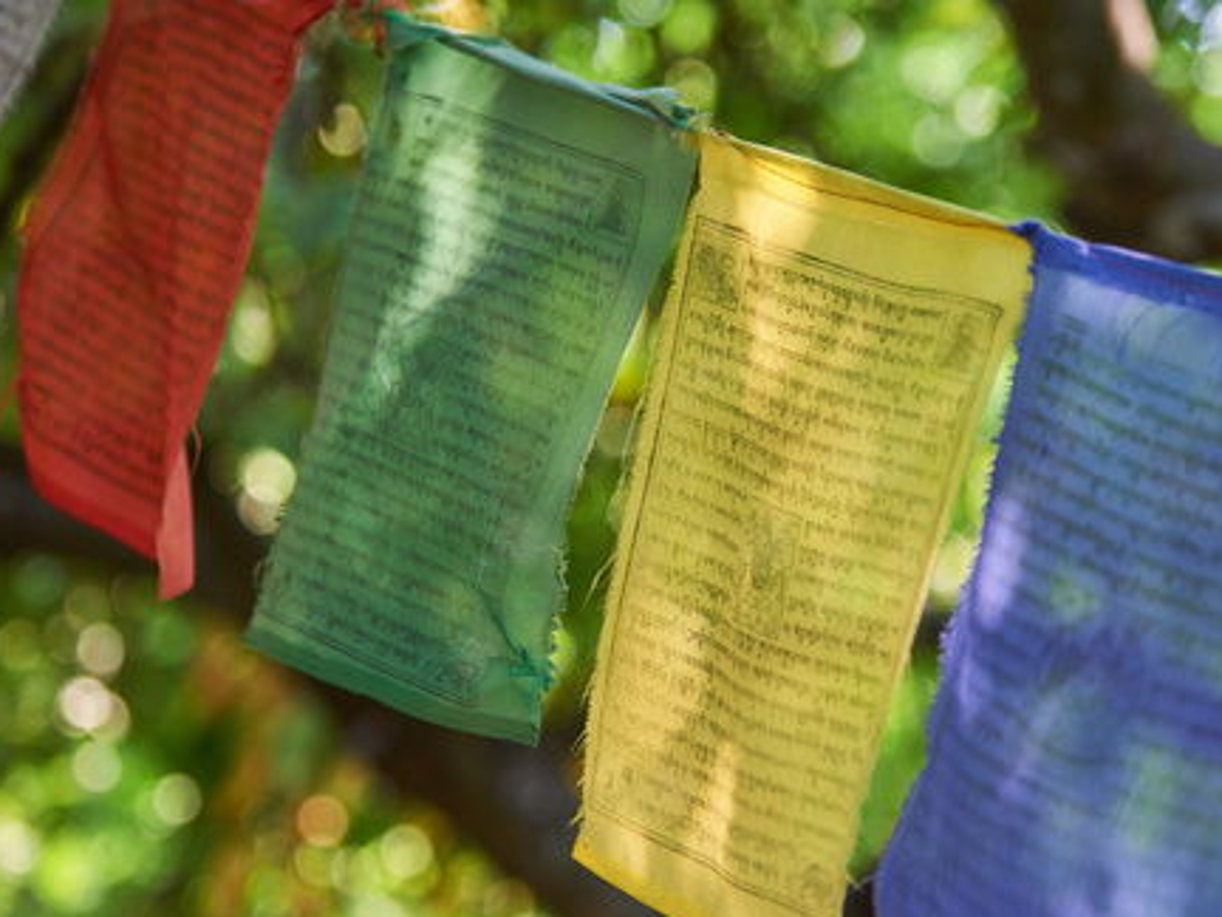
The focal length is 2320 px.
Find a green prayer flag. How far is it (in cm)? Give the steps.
Position in the image: (468, 375)
Opposite edges: (388, 703), (541, 63)
Apparent size = √((541 - 388)² + (703 - 63)²) = 658 px
True size ≈ 20.4 cm
Depth = focal length × true size / apparent size = 2320 × 20.4 / 658 = 71.9 cm
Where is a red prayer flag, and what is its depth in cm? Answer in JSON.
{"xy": [154, 227], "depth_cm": 78.9}
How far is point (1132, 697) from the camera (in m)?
0.614
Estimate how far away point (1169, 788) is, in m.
0.609
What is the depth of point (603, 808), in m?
0.707
